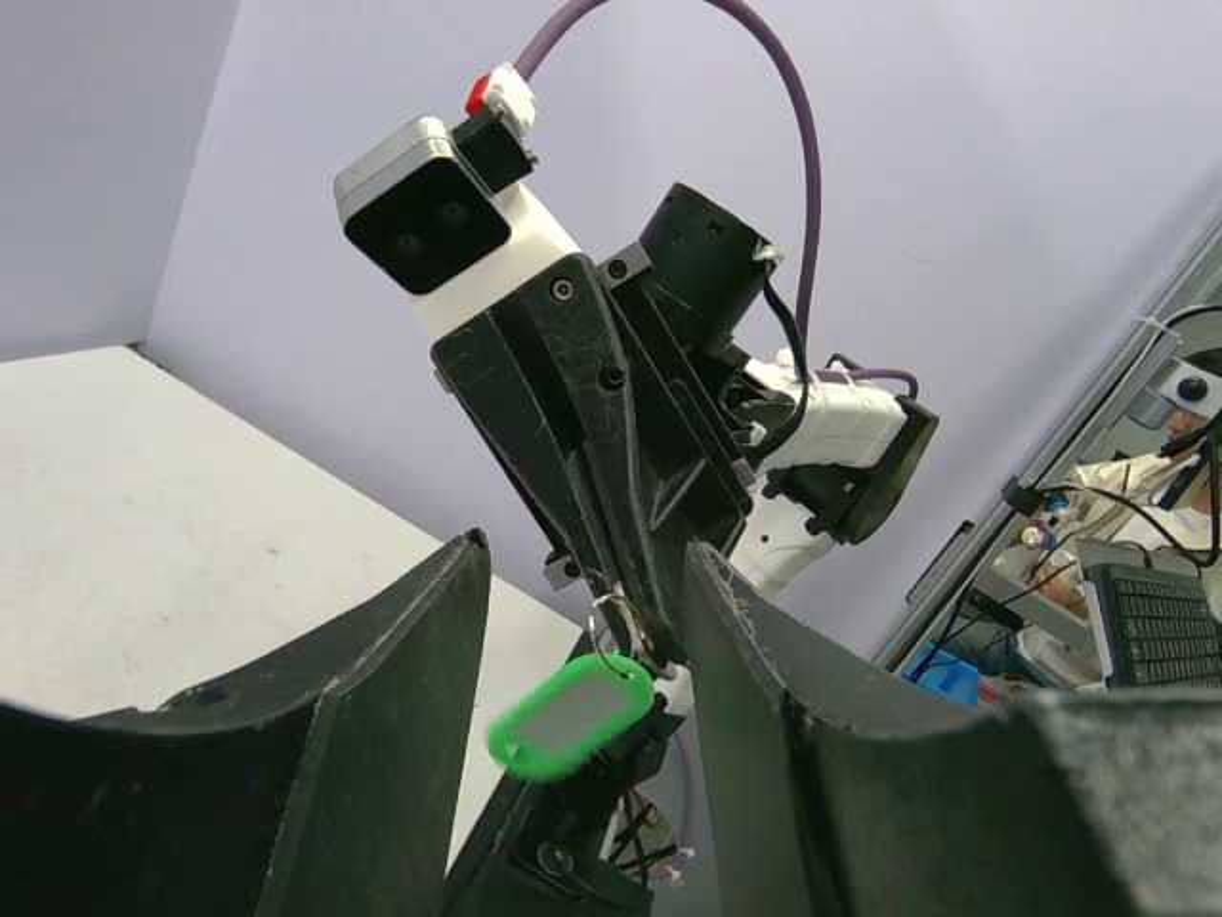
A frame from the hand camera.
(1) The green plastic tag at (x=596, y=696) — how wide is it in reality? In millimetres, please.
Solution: approximately 19 mm
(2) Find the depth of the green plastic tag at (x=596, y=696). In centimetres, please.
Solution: approximately 16.2 cm
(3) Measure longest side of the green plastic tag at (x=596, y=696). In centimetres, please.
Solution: approximately 3.9 cm
